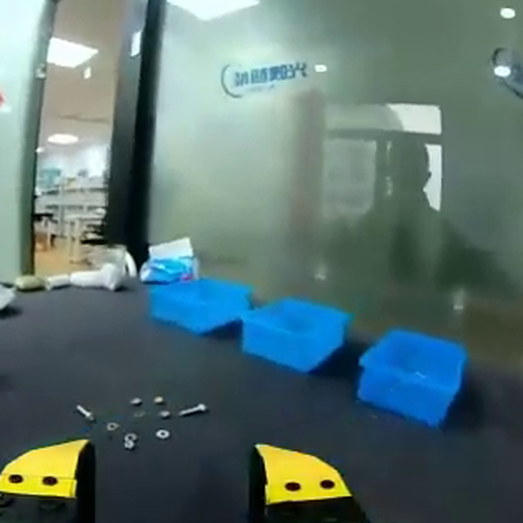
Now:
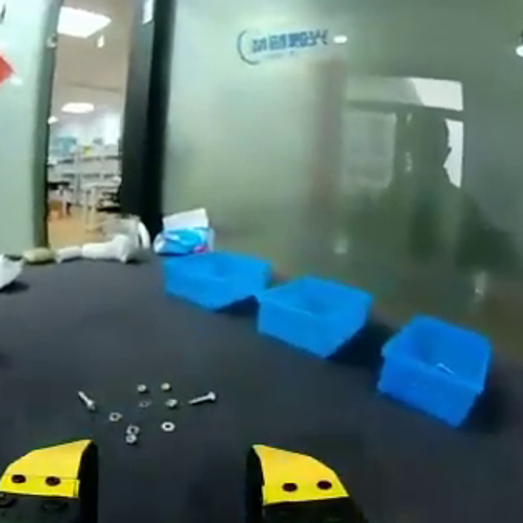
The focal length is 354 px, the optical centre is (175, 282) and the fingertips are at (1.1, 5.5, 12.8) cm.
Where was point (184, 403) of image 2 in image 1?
[176, 414]
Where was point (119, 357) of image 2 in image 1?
[111, 376]
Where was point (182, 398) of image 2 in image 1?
[174, 410]
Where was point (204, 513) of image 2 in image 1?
[200, 518]
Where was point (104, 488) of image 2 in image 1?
[101, 492]
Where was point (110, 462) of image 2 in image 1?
[108, 467]
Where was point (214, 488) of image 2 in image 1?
[209, 493]
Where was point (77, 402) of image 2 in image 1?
[75, 415]
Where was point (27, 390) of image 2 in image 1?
[25, 408]
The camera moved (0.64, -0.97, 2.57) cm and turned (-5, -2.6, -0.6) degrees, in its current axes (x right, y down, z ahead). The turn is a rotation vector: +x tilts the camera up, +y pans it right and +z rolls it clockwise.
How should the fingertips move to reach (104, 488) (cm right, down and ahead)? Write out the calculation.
In image 1: (101, 492)
Lens distortion: noticeable, but triangulation still works here
Without the rotation = (101, 492) rotated by (5, 2.6, 0.6) degrees = (119, 450)
Parallax in y = 450 − 488 = -38 px
Pixels from centre = 450 − 282 = 168 px
Depth = (focal length × move down − pixels from centre × move ahead) ÷ parallax = (354 × (-0.97) − 168 × 2.57) ÷ (-38) = (-343.38 − 431.76) ÷ (-38) = -775.14 ÷ (-38) = 20.4 cm
Right of the camera ≈ -4.7 cm
Down from the camera ≈ 13.8 cm
From the fingertips = (right, down, depth) − fingertips = (-4.7, 13.8, 20.4) − (1.1, 5.5, 12.8) = (-5.8, 8.3, 7.6) cm
Between the fingers? no
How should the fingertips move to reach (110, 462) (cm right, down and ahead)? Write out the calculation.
In image 1: (108, 467)
Lens distortion: too large to triangulate
Depth ≈ 23.1 cm
Right of the camera ≈ -4.7 cm
Down from the camera ≈ 13.1 cm
From the fingertips = (right, down, depth) − fingertips = (-4.7, 13.1, 23.1) − (1.1, 5.5, 12.8) = (-5.8, 7.6, 10.3) cm
Between the fingers? no
